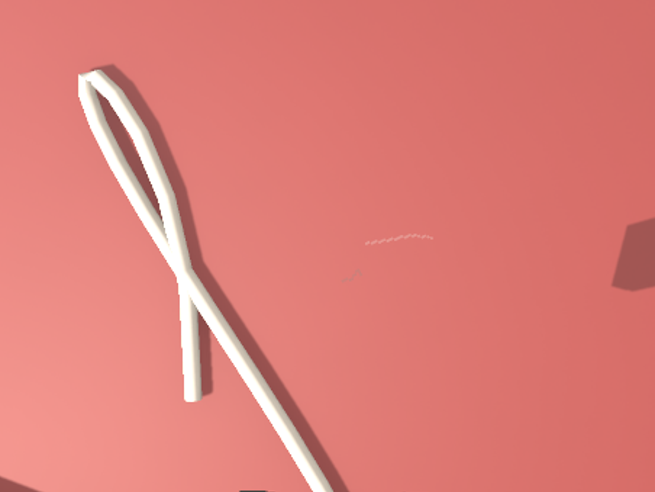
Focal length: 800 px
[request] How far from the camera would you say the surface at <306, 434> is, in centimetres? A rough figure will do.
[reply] About 23 cm.
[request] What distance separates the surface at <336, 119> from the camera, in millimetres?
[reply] 221 mm or so.
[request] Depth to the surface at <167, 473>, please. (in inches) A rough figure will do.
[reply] The surface at <167, 473> sits about 10 in away.
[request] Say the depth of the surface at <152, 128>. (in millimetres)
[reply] Roughly 235 mm from the viewpoint.
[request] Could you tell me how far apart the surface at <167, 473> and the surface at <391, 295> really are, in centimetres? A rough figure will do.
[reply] Close to 9 cm.
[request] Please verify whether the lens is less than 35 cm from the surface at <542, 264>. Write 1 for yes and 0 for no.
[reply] 1
